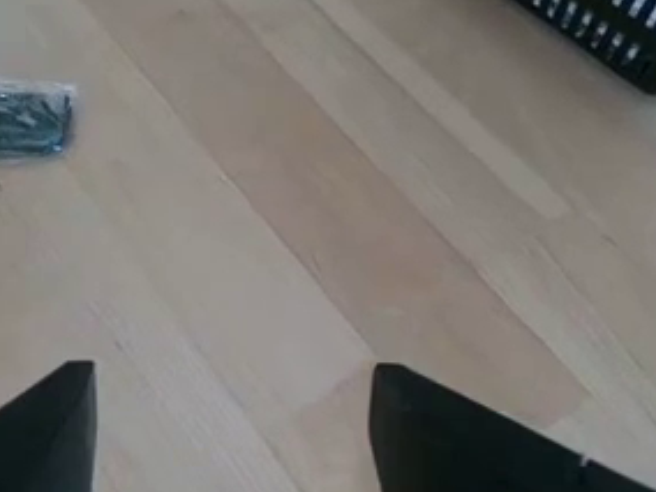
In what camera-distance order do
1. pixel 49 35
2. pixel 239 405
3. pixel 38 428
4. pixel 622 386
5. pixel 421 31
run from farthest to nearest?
pixel 421 31, pixel 49 35, pixel 622 386, pixel 239 405, pixel 38 428

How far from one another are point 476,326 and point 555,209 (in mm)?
57

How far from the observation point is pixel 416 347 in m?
0.256

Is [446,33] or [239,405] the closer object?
[239,405]

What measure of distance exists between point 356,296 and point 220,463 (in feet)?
0.240

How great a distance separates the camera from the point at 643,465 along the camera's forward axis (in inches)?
9.73

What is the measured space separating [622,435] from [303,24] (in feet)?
0.634

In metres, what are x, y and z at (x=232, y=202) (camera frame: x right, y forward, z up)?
(-0.036, 0.274, 0.016)

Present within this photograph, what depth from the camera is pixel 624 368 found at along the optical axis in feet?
0.860

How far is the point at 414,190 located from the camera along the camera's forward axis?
0.286 meters

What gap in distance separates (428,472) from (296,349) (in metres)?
0.161

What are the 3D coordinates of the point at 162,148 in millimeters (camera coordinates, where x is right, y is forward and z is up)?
(-63, 282, 37)

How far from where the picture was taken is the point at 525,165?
0.974 feet

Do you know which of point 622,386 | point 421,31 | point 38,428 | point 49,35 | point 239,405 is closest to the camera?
point 38,428

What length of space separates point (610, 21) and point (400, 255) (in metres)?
0.118

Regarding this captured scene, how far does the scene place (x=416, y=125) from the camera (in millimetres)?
301

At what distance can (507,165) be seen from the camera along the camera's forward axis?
11.65 inches

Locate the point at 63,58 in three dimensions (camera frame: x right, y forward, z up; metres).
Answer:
(-0.109, 0.298, 0.078)

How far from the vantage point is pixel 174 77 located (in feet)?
0.982

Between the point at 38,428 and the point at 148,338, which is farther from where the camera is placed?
the point at 148,338

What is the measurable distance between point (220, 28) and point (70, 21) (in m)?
0.064

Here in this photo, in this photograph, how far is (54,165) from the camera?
27.3 centimetres

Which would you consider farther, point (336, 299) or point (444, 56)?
point (444, 56)
